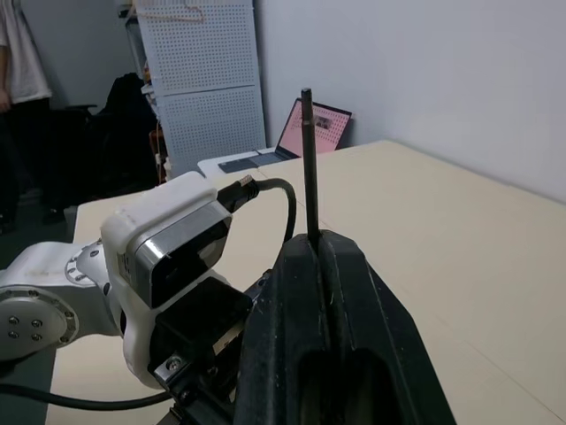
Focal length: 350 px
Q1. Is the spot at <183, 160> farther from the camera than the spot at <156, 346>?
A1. Yes.

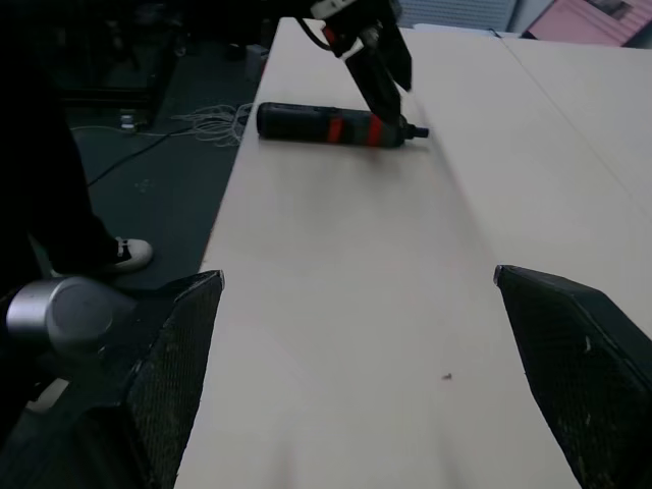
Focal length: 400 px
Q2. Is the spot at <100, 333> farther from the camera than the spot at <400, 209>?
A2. Yes.

